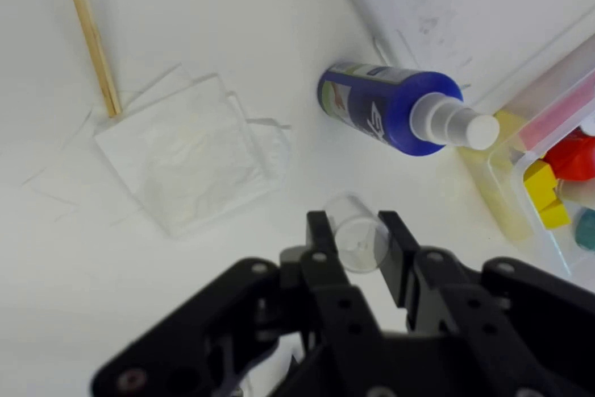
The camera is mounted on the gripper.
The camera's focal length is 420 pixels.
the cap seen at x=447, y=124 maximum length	4.9 cm
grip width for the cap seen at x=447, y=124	2.3 cm
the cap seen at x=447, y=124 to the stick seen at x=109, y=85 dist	25.0 cm
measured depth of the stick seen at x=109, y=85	32.7 cm
